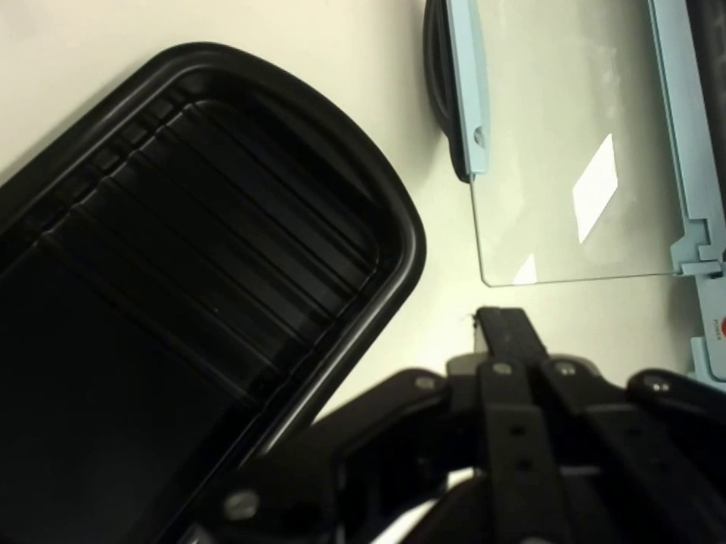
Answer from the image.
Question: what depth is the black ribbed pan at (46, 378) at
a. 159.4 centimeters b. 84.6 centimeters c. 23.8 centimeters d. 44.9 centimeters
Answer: c

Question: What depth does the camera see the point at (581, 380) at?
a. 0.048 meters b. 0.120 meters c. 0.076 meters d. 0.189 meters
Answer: b

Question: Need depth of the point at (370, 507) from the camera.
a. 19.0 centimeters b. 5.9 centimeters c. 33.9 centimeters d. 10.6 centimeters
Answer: d

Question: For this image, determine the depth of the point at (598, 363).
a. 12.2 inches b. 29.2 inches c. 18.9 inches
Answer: a

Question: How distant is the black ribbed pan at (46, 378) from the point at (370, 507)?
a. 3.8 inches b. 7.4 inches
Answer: b

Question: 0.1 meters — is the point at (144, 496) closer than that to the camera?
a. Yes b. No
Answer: b

